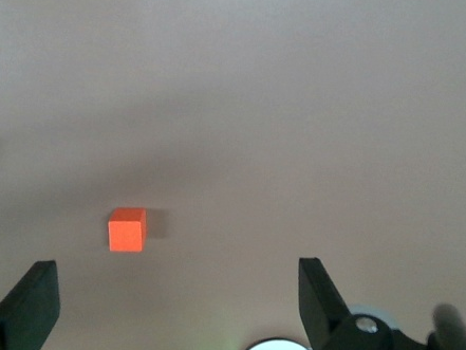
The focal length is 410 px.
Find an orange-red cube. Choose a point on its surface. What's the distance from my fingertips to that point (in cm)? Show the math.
Where the fingertips would meet: at (178, 265), depth ≈ 16.4 cm
Orange-red cube: at (126, 221), depth ≈ 61.5 cm
Forward = object depth - fingertip depth = 61.5 - 16.4 = 45.1 cm
Right of the fingertips ≈ -10.8 cm
Down from the fingertips ≈ 9.7 cm
Total distance = sqrt(forward^2 + right^2 + down^2) = sqrt(45.1^2 + (-10.8)^2 + 9.7^2) = 47.4 cm
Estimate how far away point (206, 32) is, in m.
0.599
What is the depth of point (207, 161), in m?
0.640
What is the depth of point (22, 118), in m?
0.630
